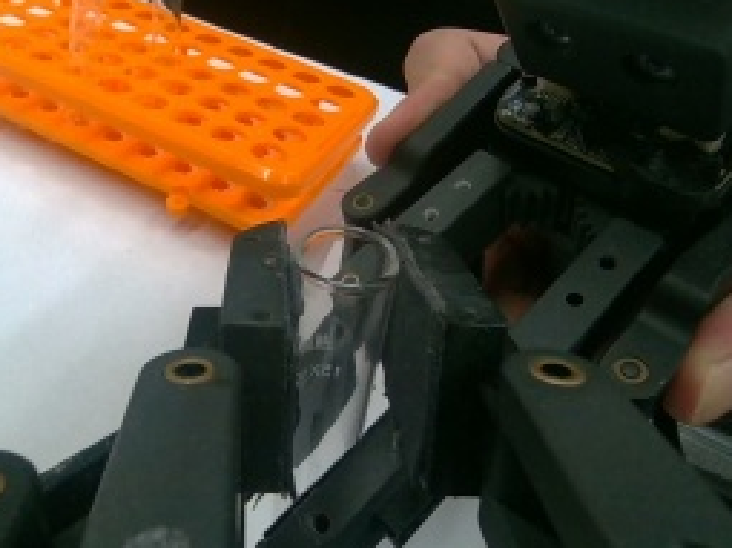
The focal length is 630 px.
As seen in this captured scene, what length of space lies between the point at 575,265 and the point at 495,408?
0.053 metres

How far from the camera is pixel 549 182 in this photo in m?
0.138

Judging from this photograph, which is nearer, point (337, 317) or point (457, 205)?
point (337, 317)

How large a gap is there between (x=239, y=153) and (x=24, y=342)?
12.4 cm

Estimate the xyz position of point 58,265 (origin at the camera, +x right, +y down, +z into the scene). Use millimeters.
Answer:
(-138, -4, 264)

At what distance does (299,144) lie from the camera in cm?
30.2

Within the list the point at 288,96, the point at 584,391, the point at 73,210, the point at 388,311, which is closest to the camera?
the point at 584,391

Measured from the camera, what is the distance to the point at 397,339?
9.5cm

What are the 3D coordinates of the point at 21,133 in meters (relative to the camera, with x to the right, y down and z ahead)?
(-0.194, -0.080, 0.326)

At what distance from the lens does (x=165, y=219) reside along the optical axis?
12.03 inches

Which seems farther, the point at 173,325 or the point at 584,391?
the point at 173,325

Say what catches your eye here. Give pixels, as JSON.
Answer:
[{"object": "clear glass test tube", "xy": [337, 354]}]

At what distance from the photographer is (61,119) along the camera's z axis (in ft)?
1.030

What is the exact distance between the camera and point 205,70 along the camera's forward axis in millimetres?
332

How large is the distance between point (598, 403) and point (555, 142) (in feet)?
0.243

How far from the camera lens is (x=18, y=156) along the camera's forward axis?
1.020 feet

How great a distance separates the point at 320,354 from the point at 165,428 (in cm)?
3.5

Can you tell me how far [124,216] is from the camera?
0.300m
